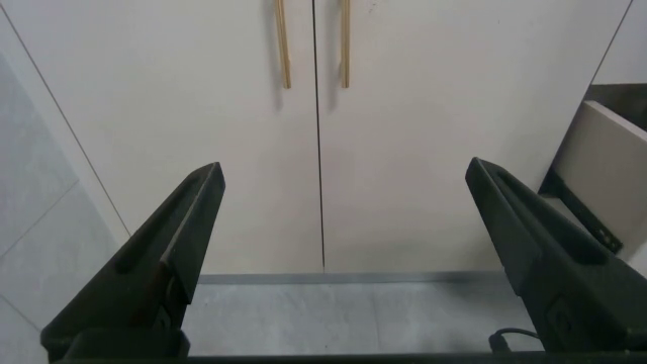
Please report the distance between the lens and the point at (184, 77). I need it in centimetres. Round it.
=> Looks like 48 centimetres.
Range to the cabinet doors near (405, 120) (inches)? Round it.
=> Close to 21 inches.
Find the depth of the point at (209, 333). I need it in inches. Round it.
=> Depth: 30 inches.
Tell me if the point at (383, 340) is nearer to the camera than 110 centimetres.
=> yes
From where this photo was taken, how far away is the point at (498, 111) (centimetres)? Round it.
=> Depth: 51 centimetres.
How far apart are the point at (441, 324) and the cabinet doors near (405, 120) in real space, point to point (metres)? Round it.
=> 0.51 metres or so.
